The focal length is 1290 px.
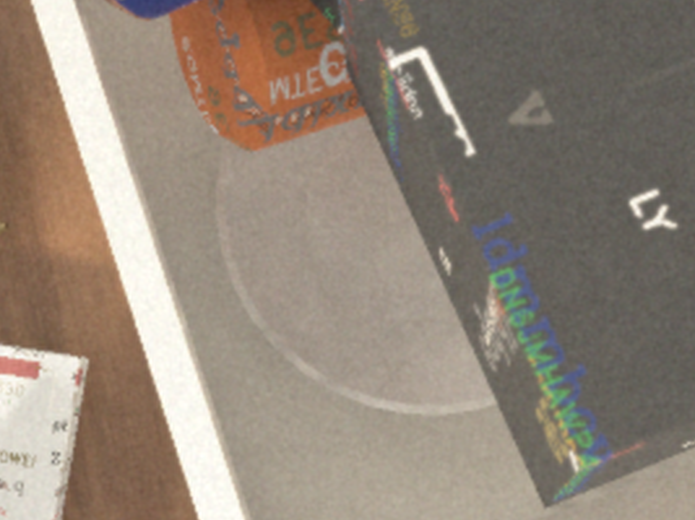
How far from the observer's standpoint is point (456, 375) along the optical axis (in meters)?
0.442

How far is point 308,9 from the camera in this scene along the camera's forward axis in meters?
0.349

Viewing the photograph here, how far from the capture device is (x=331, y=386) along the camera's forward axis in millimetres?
422

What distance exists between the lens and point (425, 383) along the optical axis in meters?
0.438

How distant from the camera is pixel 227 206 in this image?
16.77 inches

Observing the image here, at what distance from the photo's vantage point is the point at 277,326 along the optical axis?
42.7 cm

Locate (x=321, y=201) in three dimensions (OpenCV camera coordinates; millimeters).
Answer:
(-9, -21, 463)

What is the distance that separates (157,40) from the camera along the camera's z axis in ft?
1.531

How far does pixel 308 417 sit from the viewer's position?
0.459 metres

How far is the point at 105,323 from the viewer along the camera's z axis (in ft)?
1.502

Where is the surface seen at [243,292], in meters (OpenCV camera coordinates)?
(-0.034, 0.011, 0.422)
